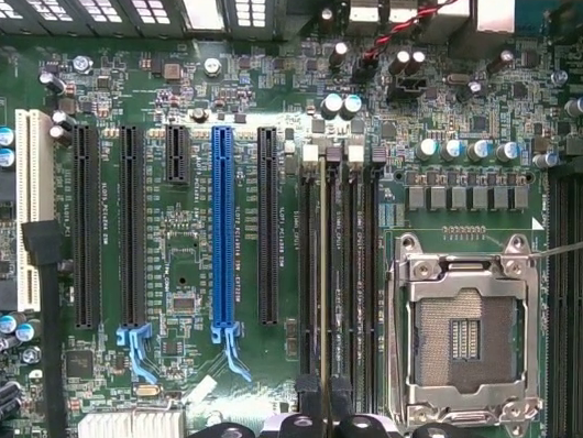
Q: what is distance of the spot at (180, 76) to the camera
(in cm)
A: It's 20.7 cm away.
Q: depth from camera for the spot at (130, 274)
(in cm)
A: About 20.0 cm.
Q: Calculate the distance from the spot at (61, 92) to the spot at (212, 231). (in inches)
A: They're about 3.7 in apart.
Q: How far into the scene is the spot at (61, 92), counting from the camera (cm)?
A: About 20.2 cm.
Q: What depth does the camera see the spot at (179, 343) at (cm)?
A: Depth: 20.1 cm.
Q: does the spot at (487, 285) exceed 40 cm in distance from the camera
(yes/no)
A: No
